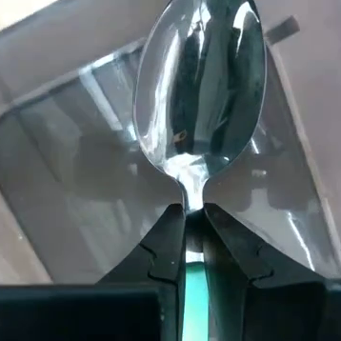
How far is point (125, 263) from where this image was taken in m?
0.066

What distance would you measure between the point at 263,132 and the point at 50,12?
8.9cm

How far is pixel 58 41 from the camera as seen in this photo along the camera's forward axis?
0.114 meters

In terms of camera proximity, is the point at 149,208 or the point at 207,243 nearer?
the point at 207,243

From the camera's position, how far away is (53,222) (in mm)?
133

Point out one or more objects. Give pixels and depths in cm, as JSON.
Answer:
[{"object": "metal spoon", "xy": [198, 89], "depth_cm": 9.3}]

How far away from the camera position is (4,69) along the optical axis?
0.385ft

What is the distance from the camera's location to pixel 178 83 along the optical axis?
93mm

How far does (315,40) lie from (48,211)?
4.84 inches

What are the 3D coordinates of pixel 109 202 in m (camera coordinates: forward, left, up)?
(0.129, 0.025, -0.013)

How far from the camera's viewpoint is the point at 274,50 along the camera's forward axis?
11.0 centimetres

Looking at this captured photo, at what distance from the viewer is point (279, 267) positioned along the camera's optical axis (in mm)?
64

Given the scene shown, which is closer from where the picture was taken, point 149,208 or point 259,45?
point 259,45

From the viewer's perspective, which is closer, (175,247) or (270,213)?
(175,247)

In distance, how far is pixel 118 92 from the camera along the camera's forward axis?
11.7cm

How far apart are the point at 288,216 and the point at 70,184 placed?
9.0cm

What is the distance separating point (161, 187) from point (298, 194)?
5.5 centimetres

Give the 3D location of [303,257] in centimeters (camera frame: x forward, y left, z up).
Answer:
(13.1, -5.6, -3.7)
